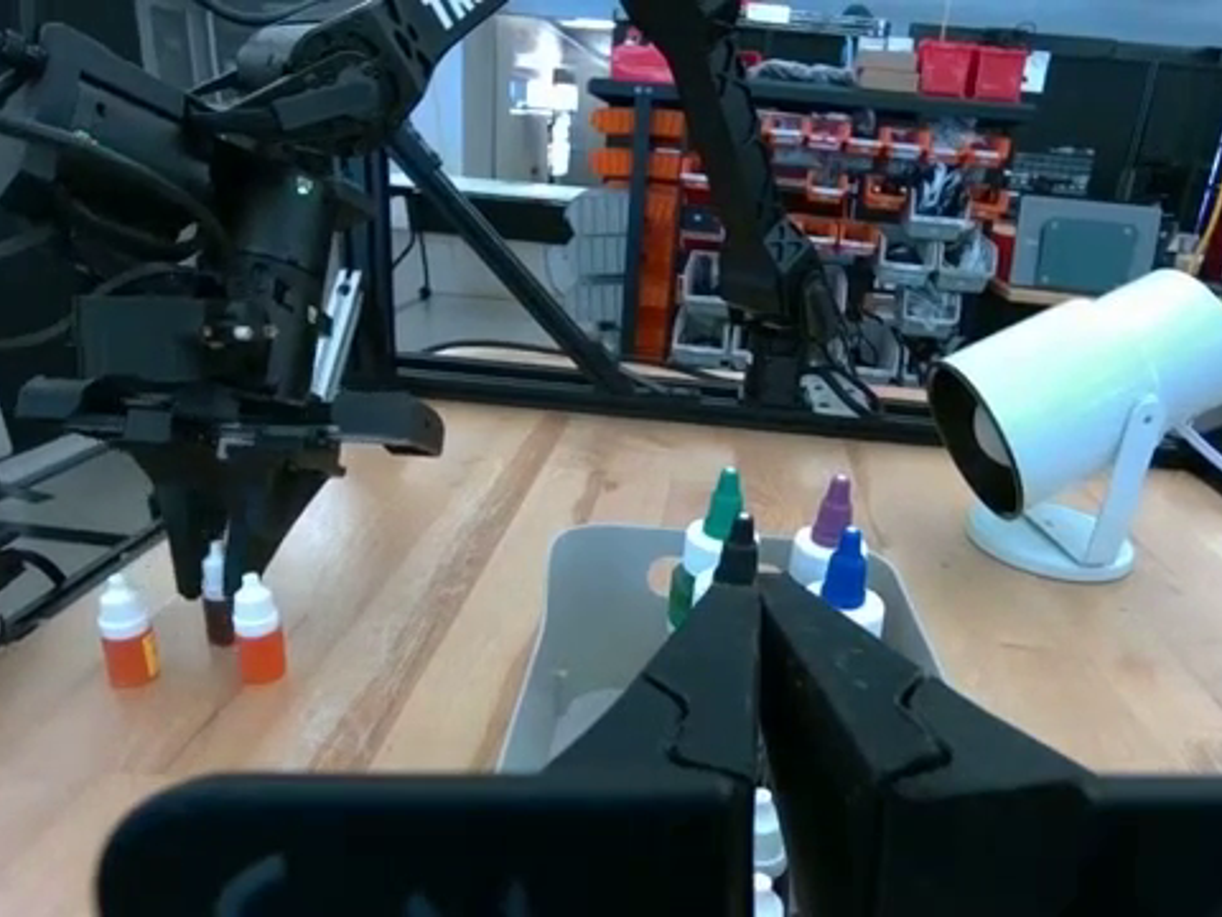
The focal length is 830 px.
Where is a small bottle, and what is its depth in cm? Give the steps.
Location: (123, 620)
Endpoints: (116, 574), (136, 687)
Span in the image = √((136 − 116)² + (687 − 574)²) = 115 px
Actual span ≈ 4.9 cm
Depth = focal length × actual span / span in the image = 830 × 4.9 / 115 = 35.4 cm
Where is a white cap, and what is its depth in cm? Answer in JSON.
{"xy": [253, 599], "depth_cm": 34.5}
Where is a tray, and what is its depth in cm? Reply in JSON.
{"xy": [604, 635], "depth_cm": 34.4}
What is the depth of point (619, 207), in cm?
247.9
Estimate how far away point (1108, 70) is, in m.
3.37
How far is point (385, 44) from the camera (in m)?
0.38
